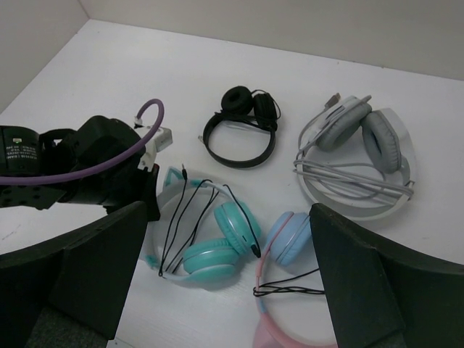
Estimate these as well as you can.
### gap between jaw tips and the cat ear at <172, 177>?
Roughly 0.403 m

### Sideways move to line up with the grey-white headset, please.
0.157 m to the right

